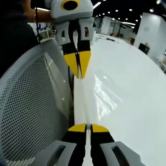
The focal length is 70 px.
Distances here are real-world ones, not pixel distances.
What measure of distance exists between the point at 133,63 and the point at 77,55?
523 mm

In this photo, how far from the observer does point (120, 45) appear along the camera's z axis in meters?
0.812

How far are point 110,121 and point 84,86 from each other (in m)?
0.141

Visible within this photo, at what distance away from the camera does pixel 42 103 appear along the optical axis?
15.1 cm

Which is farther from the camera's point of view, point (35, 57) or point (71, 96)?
point (71, 96)

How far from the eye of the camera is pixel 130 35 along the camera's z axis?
321.6 cm

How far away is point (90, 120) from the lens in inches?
6.91

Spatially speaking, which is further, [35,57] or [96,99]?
[96,99]

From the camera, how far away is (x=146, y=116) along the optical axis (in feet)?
0.576

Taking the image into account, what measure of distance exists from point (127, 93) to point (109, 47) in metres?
0.544

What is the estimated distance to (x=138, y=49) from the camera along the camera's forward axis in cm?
100.9

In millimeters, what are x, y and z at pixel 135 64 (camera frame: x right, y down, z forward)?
(392, -152, 446)

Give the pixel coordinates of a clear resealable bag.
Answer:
(106, 95)

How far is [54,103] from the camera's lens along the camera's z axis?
7.52 inches

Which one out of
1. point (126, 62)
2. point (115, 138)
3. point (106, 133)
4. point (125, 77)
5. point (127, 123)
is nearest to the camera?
point (106, 133)

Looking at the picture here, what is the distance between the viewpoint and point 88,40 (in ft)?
0.376

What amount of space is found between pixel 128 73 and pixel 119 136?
1.065 feet

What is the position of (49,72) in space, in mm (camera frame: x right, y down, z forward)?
(-99, -34, 202)
